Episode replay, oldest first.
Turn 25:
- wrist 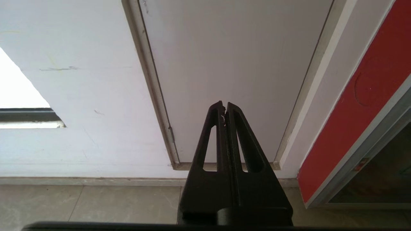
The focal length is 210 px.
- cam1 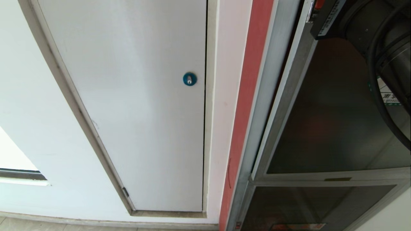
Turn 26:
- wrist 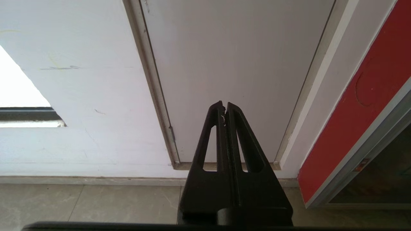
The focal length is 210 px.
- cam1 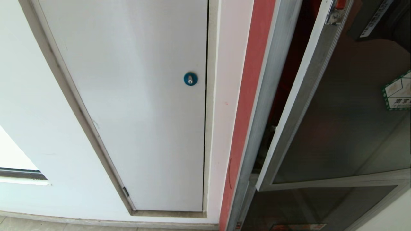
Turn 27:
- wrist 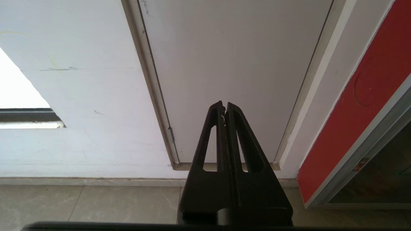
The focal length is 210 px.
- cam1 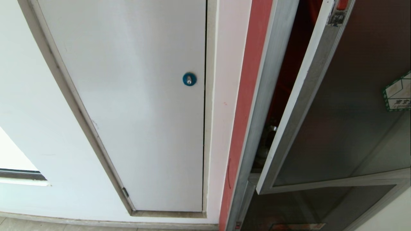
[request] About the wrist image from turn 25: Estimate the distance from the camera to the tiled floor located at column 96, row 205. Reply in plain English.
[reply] The range from the camera to the tiled floor located at column 96, row 205 is 1.177 m.
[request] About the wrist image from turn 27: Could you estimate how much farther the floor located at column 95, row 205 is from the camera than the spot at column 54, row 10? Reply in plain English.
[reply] The depth of the floor located at column 95, row 205 exceeds that of the spot at column 54, row 10 by 0.606 m.
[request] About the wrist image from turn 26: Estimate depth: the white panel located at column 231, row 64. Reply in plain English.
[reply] The camera is separated from the white panel located at column 231, row 64 by 0.697 m.
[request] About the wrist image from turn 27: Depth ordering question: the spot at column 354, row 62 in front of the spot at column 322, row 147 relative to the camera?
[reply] Yes.
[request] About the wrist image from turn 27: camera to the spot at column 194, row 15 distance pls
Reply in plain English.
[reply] From where the picture was taken, the spot at column 194, row 15 is about 0.593 m away.
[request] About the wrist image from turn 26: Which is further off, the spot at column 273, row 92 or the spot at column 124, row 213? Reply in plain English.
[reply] When the spot at column 273, row 92 and the spot at column 124, row 213 are compared by camera distance, the farther is the spot at column 124, row 213.
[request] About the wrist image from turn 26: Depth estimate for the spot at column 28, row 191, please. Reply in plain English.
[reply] The estimated depth of the spot at column 28, row 191 from the camera is 1.280 m.
